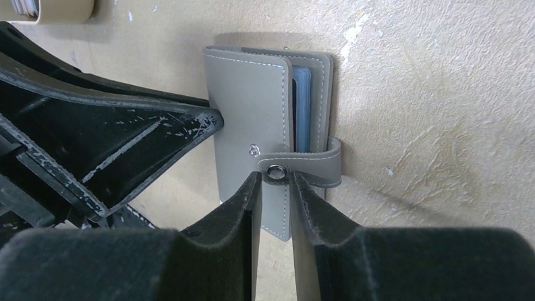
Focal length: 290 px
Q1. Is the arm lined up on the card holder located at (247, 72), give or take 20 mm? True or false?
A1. False.

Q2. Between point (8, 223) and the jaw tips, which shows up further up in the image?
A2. The jaw tips.

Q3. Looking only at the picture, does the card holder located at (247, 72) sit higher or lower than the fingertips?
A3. Higher.

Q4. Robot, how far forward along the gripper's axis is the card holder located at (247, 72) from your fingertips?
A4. 3.9 cm.

